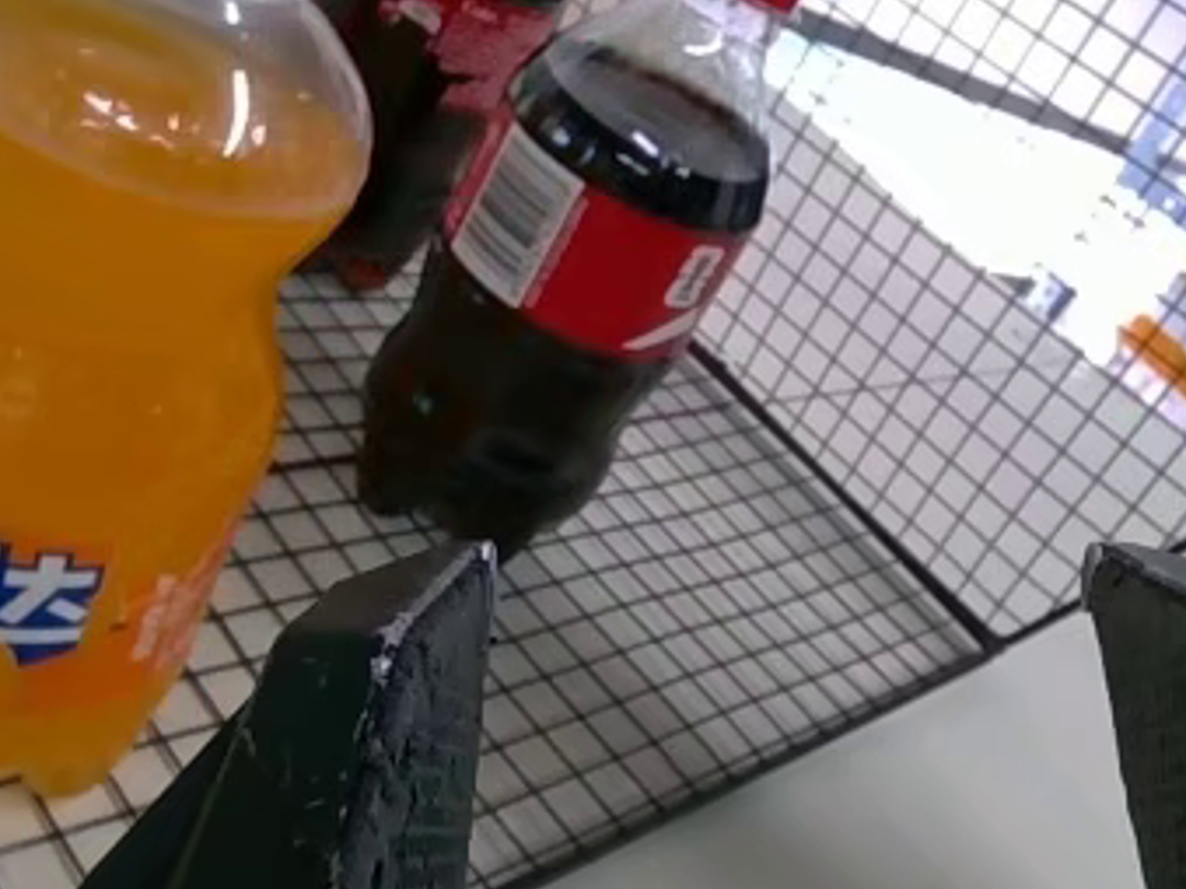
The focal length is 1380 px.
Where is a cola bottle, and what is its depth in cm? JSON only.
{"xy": [606, 211], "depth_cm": 27.0}
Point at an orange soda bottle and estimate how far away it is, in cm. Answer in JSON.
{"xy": [40, 397], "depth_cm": 17.1}
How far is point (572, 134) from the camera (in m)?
0.268
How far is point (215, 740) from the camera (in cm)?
7.4
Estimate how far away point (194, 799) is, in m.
0.071
